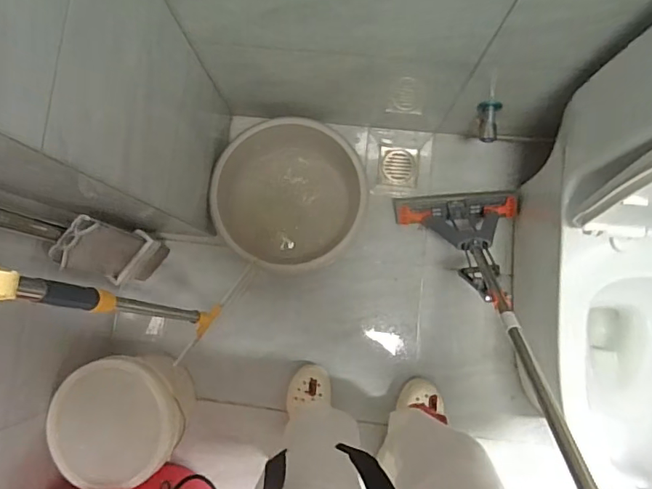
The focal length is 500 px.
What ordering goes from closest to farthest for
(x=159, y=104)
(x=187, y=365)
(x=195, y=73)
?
(x=159, y=104), (x=195, y=73), (x=187, y=365)

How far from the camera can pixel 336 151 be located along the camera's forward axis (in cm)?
124.1

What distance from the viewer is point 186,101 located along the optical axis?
966 mm

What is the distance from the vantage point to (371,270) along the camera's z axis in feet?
4.219

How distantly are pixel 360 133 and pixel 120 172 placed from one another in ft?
2.557

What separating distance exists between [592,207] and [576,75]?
0.259m

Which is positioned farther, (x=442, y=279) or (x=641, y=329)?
(x=442, y=279)

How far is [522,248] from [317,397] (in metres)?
0.610

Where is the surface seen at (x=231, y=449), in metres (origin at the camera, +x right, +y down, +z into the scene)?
(-0.241, 0.518, 1.262)

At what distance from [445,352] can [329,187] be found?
50.2 cm

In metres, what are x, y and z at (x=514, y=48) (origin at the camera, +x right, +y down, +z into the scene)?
(0.324, -0.339, 0.886)

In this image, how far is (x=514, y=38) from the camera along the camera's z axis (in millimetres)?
851

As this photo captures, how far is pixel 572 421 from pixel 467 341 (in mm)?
400

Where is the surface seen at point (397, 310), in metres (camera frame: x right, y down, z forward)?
(0.180, 0.167, 1.289)

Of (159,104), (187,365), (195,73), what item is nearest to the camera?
(159,104)

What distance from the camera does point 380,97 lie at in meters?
1.317

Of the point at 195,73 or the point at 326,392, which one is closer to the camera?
the point at 195,73

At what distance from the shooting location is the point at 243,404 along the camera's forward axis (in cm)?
126.9

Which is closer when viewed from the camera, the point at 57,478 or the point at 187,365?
the point at 57,478

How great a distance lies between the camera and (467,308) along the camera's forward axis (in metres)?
1.291

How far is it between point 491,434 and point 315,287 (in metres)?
0.532

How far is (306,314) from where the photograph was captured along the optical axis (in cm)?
127.3

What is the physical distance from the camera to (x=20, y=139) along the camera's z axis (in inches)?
19.09
